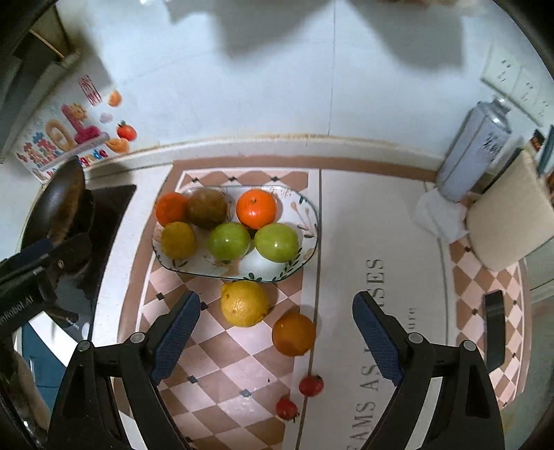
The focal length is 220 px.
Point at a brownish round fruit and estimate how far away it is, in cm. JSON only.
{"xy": [208, 208], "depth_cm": 30.3}
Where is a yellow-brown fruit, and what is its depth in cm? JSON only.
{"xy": [178, 240], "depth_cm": 29.1}
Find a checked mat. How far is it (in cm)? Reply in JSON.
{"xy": [222, 376], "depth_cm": 25.2}
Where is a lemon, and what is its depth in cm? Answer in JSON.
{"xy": [244, 303], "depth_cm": 24.1}
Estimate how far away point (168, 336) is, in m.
0.07
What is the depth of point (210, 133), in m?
0.39
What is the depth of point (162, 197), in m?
0.32
